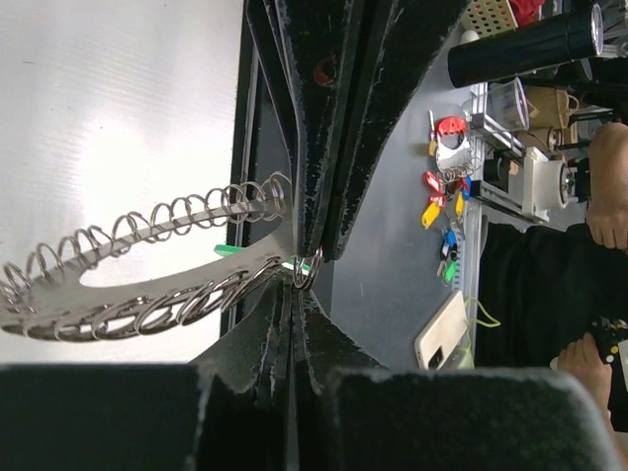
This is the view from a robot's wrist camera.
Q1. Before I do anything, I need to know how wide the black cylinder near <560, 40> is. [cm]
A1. The black cylinder near <560, 40>: about 6.7 cm.

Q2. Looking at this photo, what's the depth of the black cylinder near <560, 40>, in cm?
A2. It's roughly 61.8 cm from the lens.

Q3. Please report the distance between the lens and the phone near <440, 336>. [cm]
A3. 68.0 cm or so.

